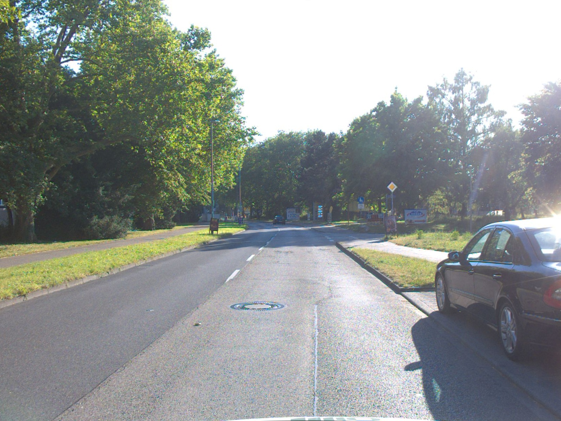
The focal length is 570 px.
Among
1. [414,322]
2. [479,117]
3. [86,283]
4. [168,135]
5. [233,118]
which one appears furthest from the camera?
[479,117]

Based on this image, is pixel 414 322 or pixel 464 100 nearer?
pixel 414 322

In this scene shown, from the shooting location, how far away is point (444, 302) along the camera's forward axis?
349 inches

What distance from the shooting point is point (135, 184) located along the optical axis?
146ft

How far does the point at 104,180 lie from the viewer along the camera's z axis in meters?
38.0

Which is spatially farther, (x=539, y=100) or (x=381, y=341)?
(x=539, y=100)

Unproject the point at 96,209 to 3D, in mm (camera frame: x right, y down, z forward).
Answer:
(-11876, -75, 37176)

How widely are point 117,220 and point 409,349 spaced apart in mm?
32046

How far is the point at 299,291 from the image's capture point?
1183 centimetres

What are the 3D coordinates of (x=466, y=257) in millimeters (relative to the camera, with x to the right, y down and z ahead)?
(2641, 633, 7914)

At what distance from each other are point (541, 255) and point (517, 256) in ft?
1.26

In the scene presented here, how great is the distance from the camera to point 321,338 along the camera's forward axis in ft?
24.0

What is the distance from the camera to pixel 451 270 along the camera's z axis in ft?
27.3

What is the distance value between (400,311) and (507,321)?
3.10 m

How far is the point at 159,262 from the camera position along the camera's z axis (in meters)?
20.4

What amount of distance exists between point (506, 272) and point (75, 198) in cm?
3472

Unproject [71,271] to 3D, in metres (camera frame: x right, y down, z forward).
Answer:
(-5.65, 1.56, 15.61)

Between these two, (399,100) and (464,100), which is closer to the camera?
(399,100)

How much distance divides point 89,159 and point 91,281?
24.0 meters

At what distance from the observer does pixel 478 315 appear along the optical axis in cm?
818

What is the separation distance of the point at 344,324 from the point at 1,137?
2489 centimetres

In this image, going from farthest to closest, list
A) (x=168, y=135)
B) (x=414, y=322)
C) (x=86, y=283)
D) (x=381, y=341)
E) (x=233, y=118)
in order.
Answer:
(x=233, y=118) > (x=168, y=135) > (x=86, y=283) > (x=414, y=322) > (x=381, y=341)

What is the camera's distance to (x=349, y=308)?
9.46m
